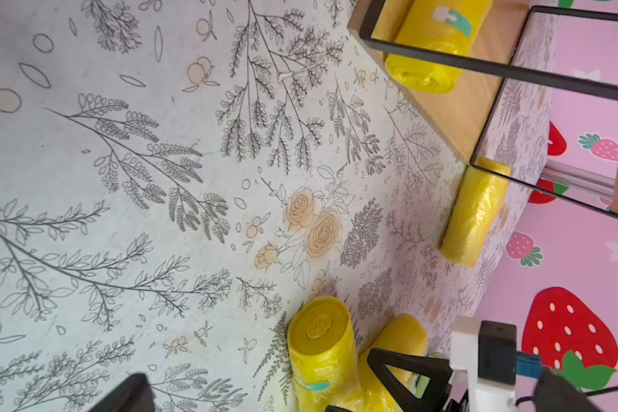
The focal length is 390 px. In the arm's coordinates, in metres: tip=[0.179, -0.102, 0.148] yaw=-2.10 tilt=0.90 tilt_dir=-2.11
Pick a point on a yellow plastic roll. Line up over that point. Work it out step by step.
Yellow plastic roll: at (481, 193)
Where the gripper would land: (105, 194)
Gap right in the picture: about 0.373 m
Gap up in the picture: about -0.162 m
Picture right, in the arm's axes = (cos(yaw), sin(yaw)) = (cos(-2.10), sin(-2.10)) = (-0.505, -0.863)
Picture up, in the arm's axes = (-sin(yaw), cos(yaw)) = (0.863, -0.505)
Move = gap right * picture right + gap up * picture up = 0.373 * (-0.505, -0.863) + (-0.162) * (0.863, -0.505) = (-0.328, -0.240) m
Goal = tip + move = (0.179, -0.102) + (-0.328, -0.240) = (-0.149, -0.342) m
Length of the move = sqrt((-0.328)^2 + (-0.240)^2) = 0.406 m
Lined up already (within 0.02 m)? 0.406 >= 0.02, so no
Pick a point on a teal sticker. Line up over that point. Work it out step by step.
Teal sticker: at (445, 14)
Where the gripper would land: (105, 194)
Gap right in the picture: about 0.205 m
Gap up in the picture: about 0.052 m
Picture right, in the arm's axes = (cos(yaw), sin(yaw)) = (cos(-2.10), sin(-2.10)) = (-0.505, -0.863)
Picture up, in the arm's axes = (-sin(yaw), cos(yaw)) = (0.863, -0.505)
Move = gap right * picture right + gap up * picture up = 0.205 * (-0.505, -0.863) + 0.052 * (0.863, -0.505) = (-0.059, -0.203) m
Goal = tip + move = (0.179, -0.102) + (-0.059, -0.203) = (0.120, -0.305) m
Length of the move = sqrt((-0.059)^2 + (-0.203)^2) = 0.211 m
Lined up already (within 0.02 m)? 0.211 >= 0.02, so no
